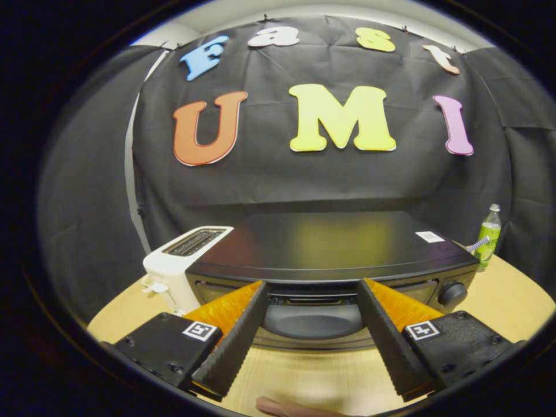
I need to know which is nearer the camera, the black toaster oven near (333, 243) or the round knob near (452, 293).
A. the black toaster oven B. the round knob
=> B.
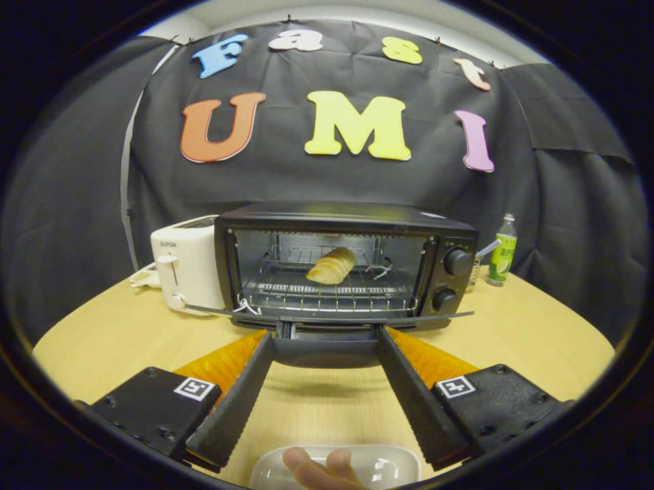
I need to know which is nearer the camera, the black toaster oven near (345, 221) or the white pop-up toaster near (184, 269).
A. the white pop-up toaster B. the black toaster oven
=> B.
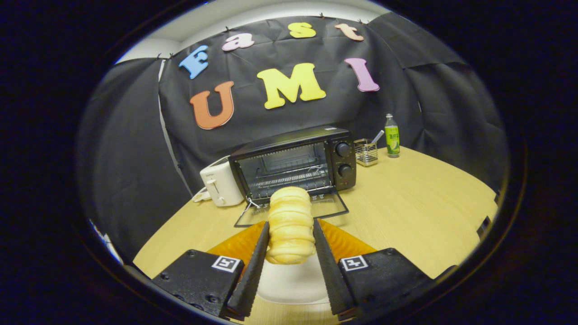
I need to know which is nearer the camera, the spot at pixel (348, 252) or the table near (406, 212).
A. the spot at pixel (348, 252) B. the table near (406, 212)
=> A.
